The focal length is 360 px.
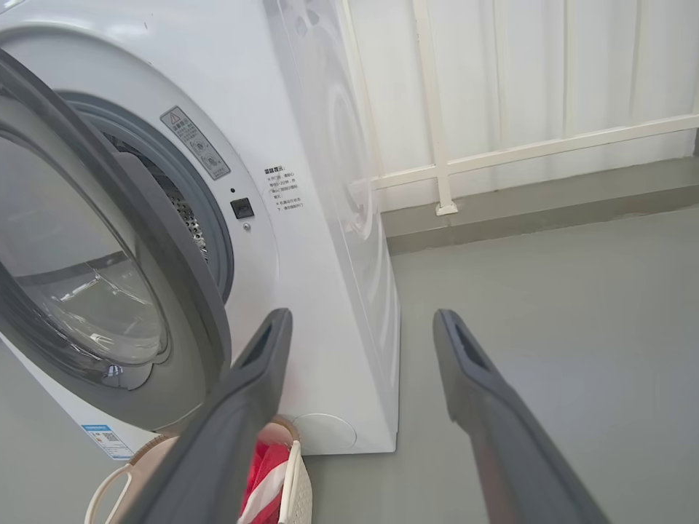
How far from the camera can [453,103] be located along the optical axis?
3.340ft

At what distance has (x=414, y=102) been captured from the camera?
3.356ft

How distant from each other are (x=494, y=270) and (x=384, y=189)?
43.4 cm

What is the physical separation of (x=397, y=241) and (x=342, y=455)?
66.9cm

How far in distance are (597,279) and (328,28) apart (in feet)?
2.578

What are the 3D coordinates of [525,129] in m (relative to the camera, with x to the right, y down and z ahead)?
(0.518, -0.389, 1.029)

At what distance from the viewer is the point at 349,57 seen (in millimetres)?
981

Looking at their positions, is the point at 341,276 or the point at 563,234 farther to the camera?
the point at 563,234

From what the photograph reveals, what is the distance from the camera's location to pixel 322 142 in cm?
39.7

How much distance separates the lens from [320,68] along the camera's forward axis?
0.425 metres

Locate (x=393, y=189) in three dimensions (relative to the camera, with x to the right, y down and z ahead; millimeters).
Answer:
(147, -237, 1166)

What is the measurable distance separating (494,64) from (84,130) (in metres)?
1.038

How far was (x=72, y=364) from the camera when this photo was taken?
18.92 inches

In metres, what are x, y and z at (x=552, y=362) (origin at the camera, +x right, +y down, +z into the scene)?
(0.373, 0.185, 0.644)

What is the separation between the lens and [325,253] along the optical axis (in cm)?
38.7

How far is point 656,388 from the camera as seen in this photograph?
0.542 metres

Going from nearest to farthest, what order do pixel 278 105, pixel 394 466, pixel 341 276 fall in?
pixel 278 105, pixel 341 276, pixel 394 466

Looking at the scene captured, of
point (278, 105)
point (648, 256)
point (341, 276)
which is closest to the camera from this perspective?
point (278, 105)

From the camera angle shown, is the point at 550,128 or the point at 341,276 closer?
the point at 341,276

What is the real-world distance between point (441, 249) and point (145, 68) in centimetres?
96.0

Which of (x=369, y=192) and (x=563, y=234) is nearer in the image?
(x=369, y=192)

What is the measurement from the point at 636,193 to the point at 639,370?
62.7 centimetres

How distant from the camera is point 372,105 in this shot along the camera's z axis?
104.0cm
